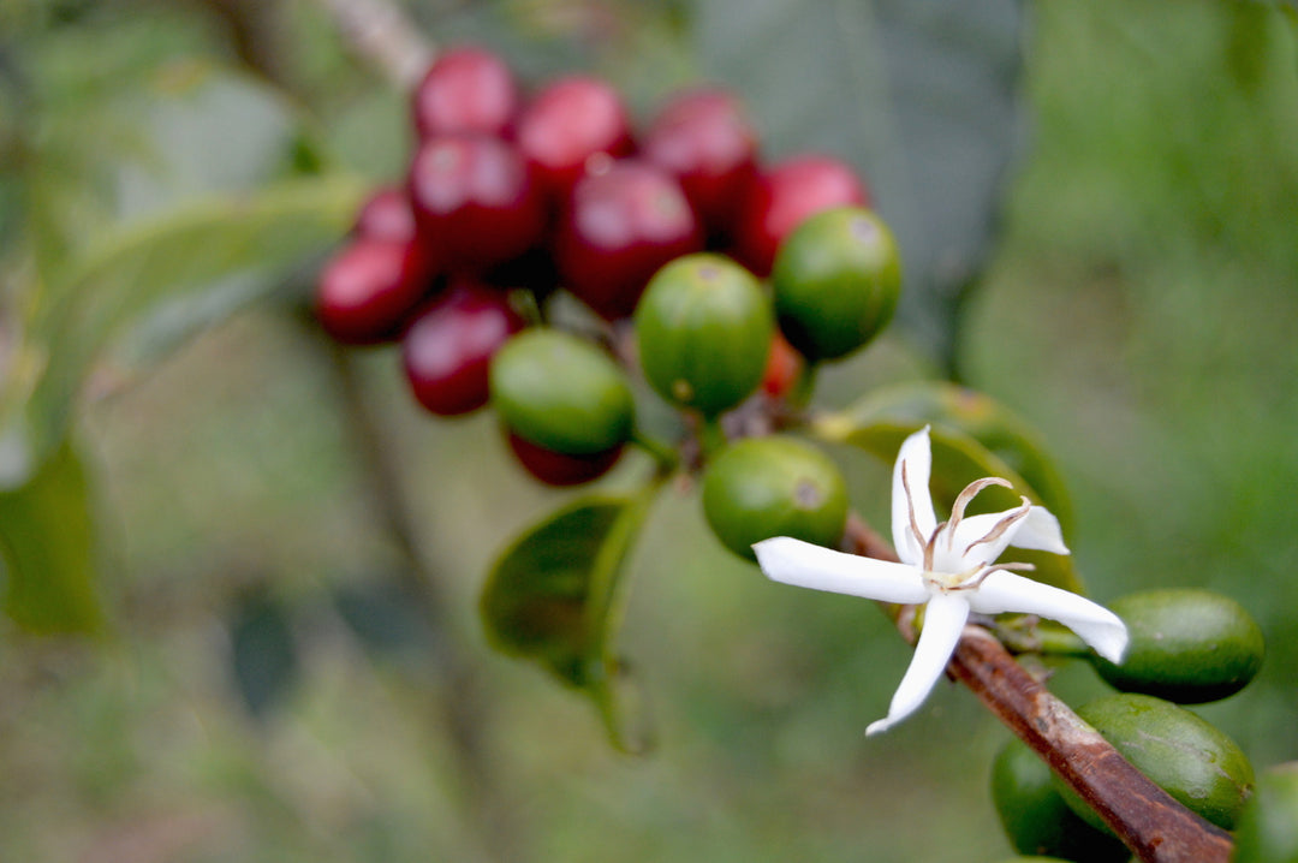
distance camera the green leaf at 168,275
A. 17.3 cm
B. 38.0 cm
A
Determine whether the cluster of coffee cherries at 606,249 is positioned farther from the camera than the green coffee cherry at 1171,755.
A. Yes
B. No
A
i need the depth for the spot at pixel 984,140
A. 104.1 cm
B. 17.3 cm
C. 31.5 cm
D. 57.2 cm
B
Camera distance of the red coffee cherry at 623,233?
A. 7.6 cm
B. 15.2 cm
B
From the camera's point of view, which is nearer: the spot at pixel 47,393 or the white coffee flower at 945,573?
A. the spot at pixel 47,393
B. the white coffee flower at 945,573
B
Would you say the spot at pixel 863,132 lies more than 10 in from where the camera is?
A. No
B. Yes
A
